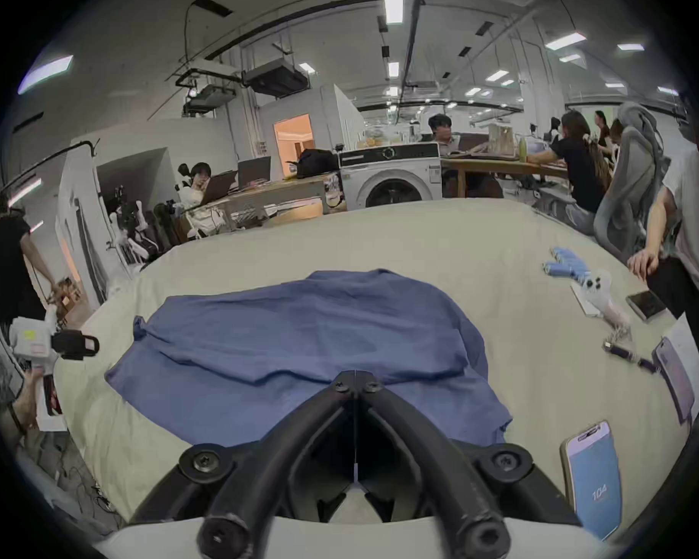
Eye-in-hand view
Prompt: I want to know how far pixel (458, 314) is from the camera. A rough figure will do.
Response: 25 centimetres

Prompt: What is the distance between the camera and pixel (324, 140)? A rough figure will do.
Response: 519 centimetres

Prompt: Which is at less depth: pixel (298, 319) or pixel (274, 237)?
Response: pixel (298, 319)

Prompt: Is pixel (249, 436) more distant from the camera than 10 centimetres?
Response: yes

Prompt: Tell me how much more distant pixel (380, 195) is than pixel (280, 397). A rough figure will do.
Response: 102 centimetres

